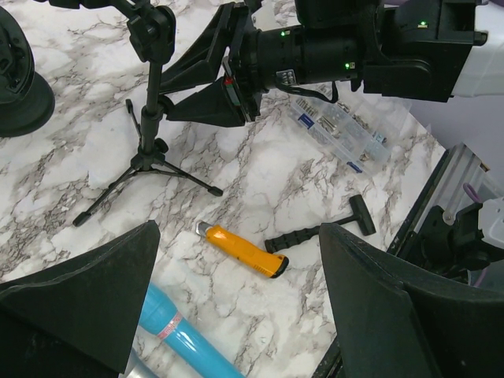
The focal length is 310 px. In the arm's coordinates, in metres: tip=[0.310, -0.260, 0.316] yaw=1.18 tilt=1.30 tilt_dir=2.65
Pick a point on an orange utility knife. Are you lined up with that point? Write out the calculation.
Orange utility knife: at (268, 264)
Going straight down, the gripper lands at: (175, 290)
Gap right in the picture ≈ 0.125 m
Gap up in the picture ≈ 0.038 m
Picture right, in the arm's axes = (cos(yaw), sin(yaw)) = (cos(1.18), sin(1.18)) = (0.381, 0.925)
Picture up, in the arm's axes = (-sin(yaw), cos(yaw)) = (-0.925, 0.381)
Move = gap right × picture right + gap up × picture up = 0.125 × (0.381, 0.925) + 0.038 × (-0.925, 0.381) = (0.012, 0.130) m
Target = tip + move = (0.310, -0.260) + (0.012, 0.130) = (0.322, -0.130) m
Distance to move = √(0.012² + 0.130²) = 0.131 m
Lined up (within 0.02 m)? 0.131 ≥ 0.02, so no
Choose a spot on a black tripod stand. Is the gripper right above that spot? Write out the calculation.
Black tripod stand: at (151, 25)
Going straight down, the gripper lands at: (175, 290)
Gap right in the picture ≈ -0.059 m
Gap up in the picture ≈ 0.149 m
Picture right, in the arm's axes = (cos(yaw), sin(yaw)) = (cos(1.18), sin(1.18)) = (0.381, 0.925)
Picture up, in the arm's axes = (-sin(yaw), cos(yaw)) = (-0.925, 0.381)
Move = gap right × picture right + gap up × picture up = -0.059 × (0.381, 0.925) + 0.149 × (-0.925, 0.381) = (-0.160, 0.002) m
Target = tip + move = (0.310, -0.260) + (-0.160, 0.002) = (0.150, -0.258) m
Distance to move = √((-0.160)² + 0.002²) = 0.160 m
Lined up (within 0.02 m)? 0.160 ≥ 0.02, so no
